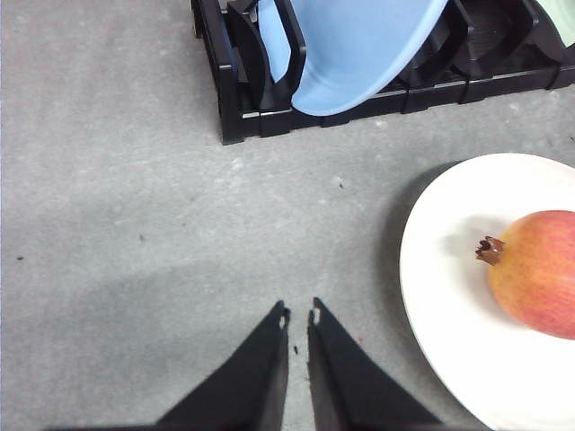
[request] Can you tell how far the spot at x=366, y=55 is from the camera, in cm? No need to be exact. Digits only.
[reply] 26
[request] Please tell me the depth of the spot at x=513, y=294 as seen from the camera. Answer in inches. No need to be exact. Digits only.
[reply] 10
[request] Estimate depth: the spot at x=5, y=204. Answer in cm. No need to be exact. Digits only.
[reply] 27
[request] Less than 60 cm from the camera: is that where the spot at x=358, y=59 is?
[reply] yes
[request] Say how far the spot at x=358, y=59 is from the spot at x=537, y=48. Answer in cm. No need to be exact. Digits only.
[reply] 21
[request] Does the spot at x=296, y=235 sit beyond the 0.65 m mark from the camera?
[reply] no
